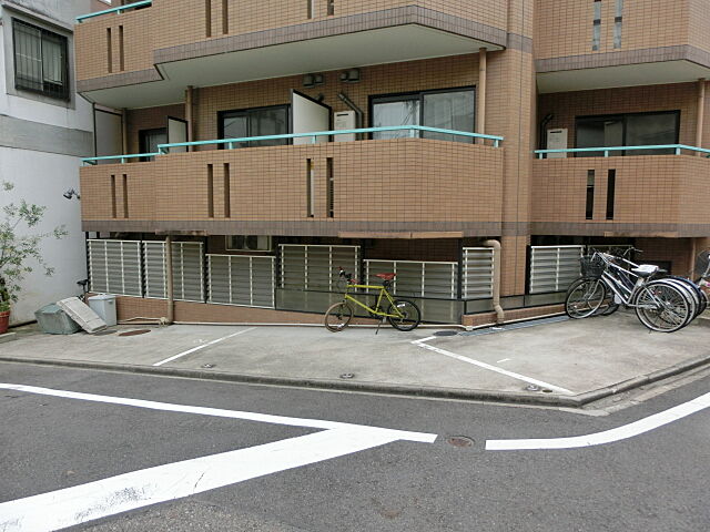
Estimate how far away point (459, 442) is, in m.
3.500
